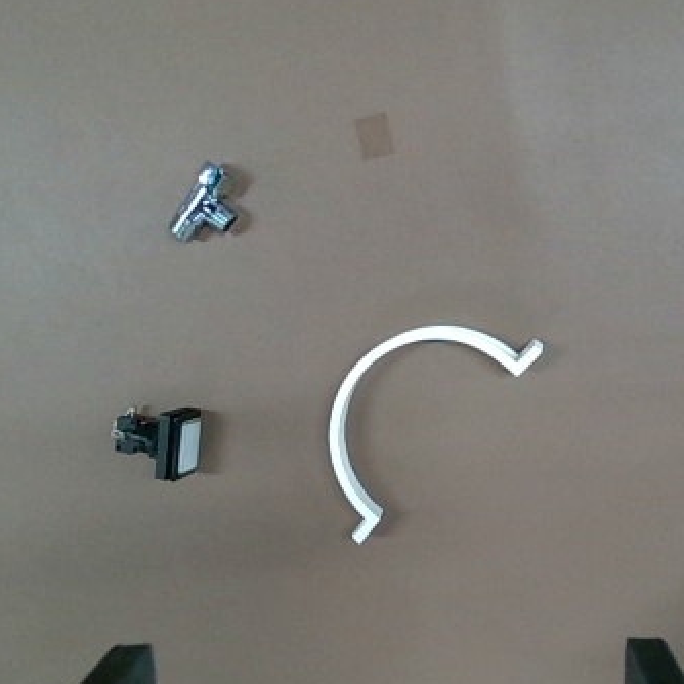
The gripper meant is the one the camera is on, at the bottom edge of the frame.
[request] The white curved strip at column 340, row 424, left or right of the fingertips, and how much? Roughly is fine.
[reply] Maybe 7 centimeters to the left.
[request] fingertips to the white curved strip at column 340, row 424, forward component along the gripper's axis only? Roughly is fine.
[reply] Approx. 42 centimeters.
